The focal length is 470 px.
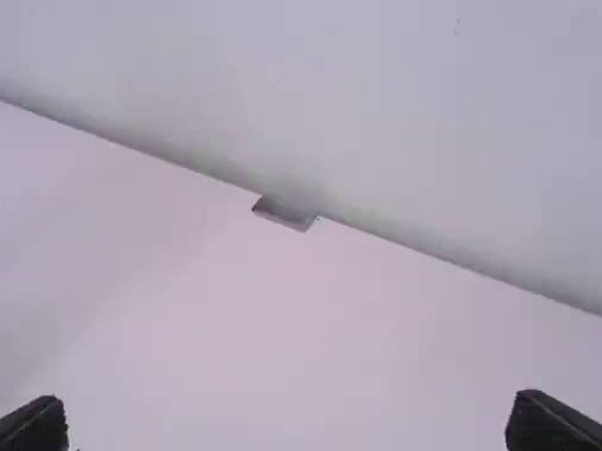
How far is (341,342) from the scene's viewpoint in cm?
37.2

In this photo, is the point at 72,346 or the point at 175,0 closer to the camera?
the point at 72,346

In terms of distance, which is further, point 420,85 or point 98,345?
point 420,85

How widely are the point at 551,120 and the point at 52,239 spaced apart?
446 mm

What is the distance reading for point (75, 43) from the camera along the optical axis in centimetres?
53.8

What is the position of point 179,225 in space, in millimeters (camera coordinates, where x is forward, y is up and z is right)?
(465, 0, -122)

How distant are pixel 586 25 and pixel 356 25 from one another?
161 millimetres

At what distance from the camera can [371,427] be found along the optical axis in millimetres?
321

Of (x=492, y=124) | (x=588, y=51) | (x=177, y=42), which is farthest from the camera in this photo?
(x=177, y=42)

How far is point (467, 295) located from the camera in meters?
0.42

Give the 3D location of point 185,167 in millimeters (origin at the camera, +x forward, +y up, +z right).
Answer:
(574, 71, -143)

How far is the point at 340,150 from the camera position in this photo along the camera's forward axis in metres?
0.46

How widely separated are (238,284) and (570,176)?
0.941ft

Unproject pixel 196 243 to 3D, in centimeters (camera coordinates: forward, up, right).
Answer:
(44.8, -1.8, -10.2)

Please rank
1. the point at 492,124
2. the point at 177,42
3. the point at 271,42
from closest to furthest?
the point at 492,124 → the point at 271,42 → the point at 177,42

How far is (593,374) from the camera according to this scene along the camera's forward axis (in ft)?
1.19

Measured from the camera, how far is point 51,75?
1.934 feet

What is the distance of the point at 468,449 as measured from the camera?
1.028 ft

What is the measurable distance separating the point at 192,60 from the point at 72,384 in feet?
1.07

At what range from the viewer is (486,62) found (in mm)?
356

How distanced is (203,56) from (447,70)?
23.8cm

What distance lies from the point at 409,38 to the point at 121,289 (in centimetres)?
31.6

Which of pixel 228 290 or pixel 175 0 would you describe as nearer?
pixel 228 290
